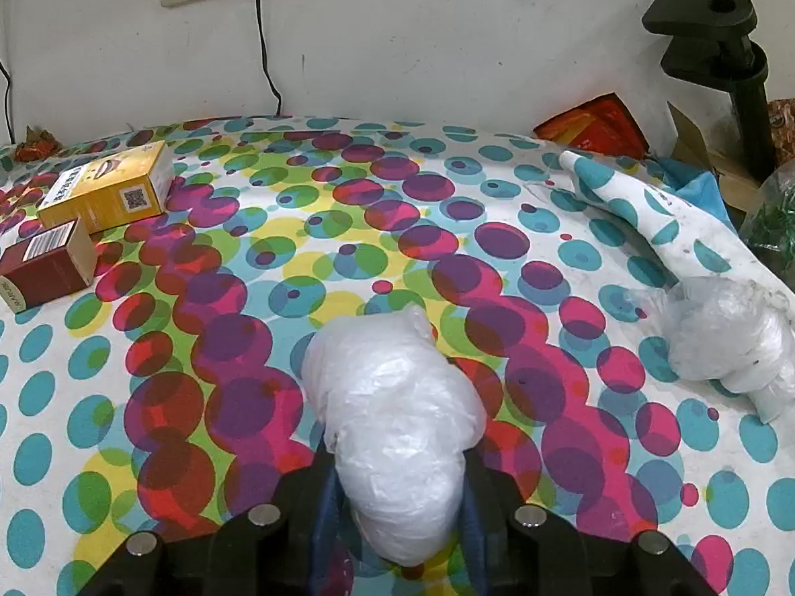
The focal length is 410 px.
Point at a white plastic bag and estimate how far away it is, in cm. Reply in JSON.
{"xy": [400, 416], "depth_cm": 9.5}
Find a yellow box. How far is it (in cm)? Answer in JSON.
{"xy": [117, 189], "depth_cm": 19.1}
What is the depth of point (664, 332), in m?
0.158
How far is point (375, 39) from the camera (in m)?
0.248
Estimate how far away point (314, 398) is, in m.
0.113
